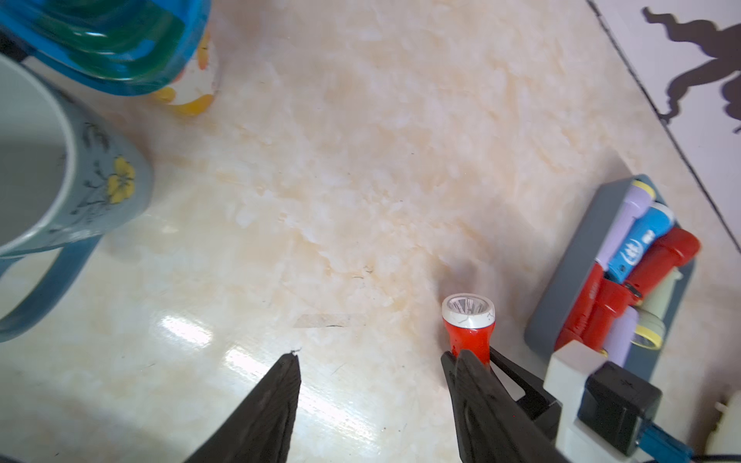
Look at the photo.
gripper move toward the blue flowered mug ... Left: 4.8 in, up: 2.3 in, forward: 1.6 in
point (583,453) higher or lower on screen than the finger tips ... Lower
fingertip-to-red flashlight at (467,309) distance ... 6.7 in
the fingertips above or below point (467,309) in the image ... Below
